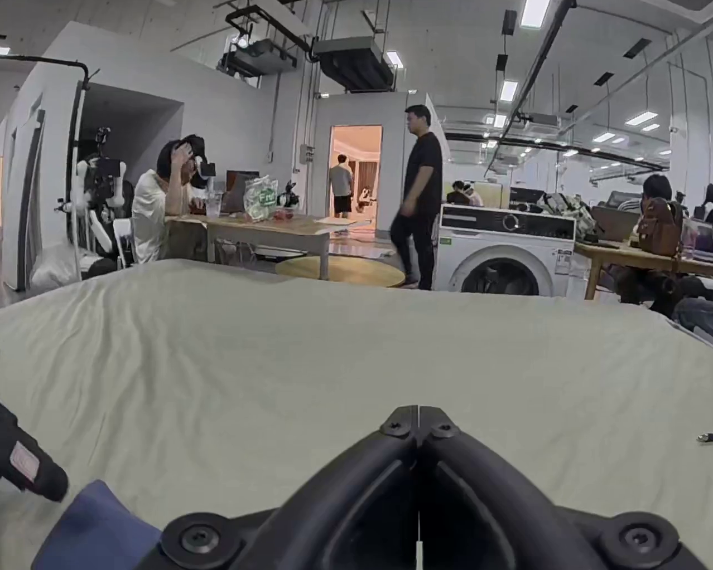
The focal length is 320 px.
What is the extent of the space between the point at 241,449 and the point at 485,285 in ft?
3.96

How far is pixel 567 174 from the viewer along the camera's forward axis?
6.26 meters

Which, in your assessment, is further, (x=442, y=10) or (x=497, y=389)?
(x=442, y=10)

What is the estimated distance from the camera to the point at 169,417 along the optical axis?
36.3 centimetres

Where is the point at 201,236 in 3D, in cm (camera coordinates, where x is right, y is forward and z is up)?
(-90.5, 170.5, 26.5)

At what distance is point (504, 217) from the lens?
3.832 ft

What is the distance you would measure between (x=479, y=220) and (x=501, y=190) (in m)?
6.38

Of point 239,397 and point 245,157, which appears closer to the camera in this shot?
point 239,397

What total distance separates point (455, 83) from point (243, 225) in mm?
8035

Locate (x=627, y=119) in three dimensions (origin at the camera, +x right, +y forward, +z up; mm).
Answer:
(6462, 5040, 4123)

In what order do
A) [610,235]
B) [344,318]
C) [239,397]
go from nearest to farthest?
[239,397] → [344,318] → [610,235]

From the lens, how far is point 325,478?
0.07 meters

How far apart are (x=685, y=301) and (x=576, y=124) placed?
25.350 ft

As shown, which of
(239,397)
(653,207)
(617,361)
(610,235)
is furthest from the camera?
(610,235)

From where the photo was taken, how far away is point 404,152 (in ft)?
19.37

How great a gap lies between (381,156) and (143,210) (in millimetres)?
5319

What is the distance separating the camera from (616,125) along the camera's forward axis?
17.661 ft

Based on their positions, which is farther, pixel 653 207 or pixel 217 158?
pixel 217 158

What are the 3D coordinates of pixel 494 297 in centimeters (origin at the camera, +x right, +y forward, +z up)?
(44.5, 96.6, -4.3)

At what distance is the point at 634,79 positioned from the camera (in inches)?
159.84

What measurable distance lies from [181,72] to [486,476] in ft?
19.04

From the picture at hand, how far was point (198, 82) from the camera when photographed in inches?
166.26

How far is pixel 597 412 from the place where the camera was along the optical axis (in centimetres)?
34.7
